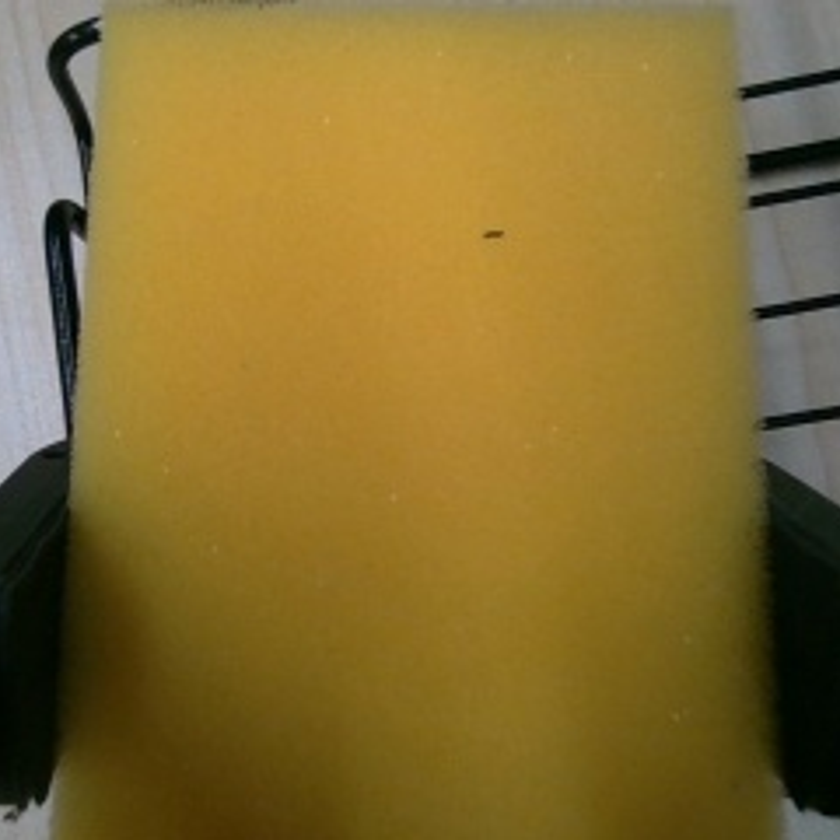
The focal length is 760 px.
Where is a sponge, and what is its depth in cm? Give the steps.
Location: (414, 439)
Edge pixels: (78, 420), (754, 420)
Span in pixels = 754 - 78 = 676 px
Real span ≈ 6.1 cm
Distance from the camera = focal length * real span / span in pixels = 760 * 6.1 / 676 = 6.9 cm
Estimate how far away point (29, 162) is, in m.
0.170
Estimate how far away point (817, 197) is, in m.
0.152
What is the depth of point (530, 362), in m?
0.066
